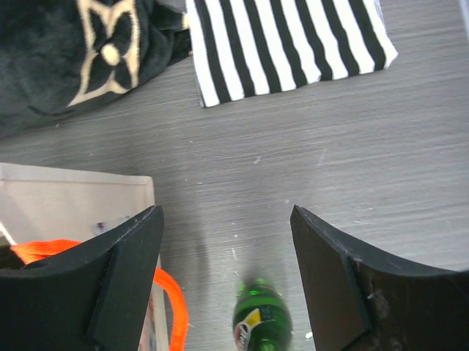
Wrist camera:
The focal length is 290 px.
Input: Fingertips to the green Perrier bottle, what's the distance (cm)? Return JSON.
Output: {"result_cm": 17.2}
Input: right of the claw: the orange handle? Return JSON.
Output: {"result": false}
